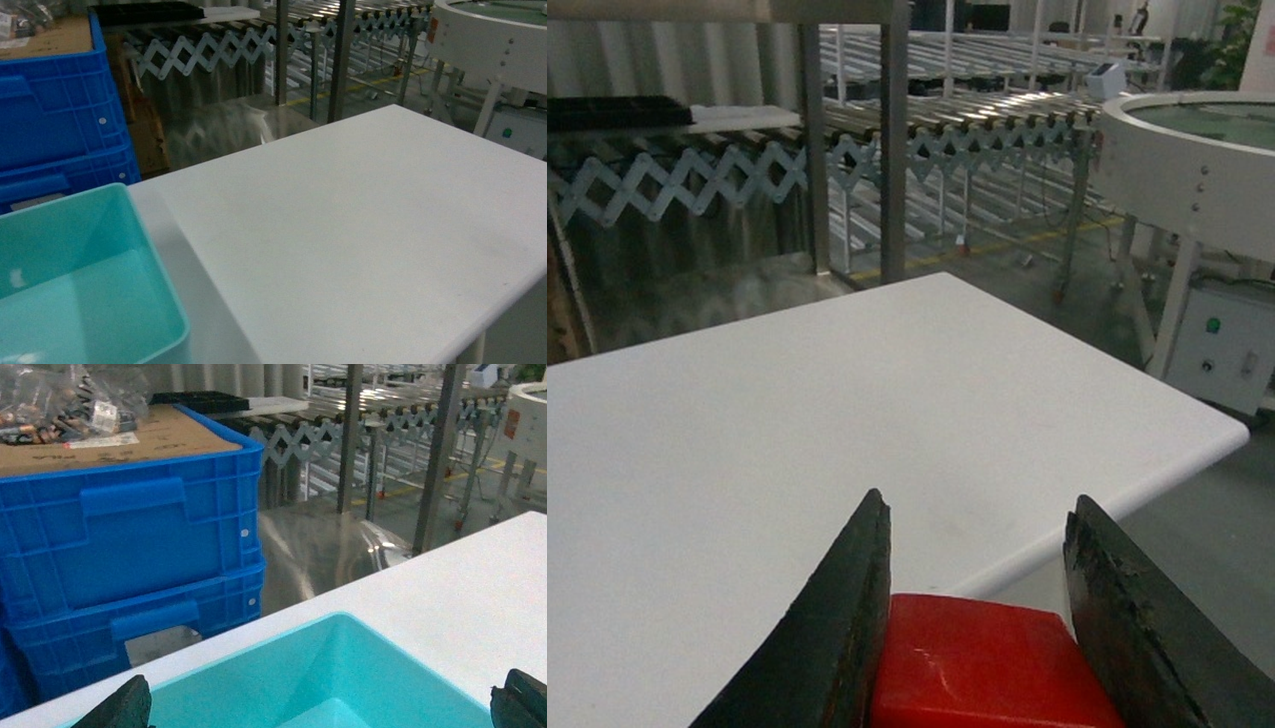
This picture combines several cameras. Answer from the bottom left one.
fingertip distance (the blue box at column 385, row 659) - 0.259 m
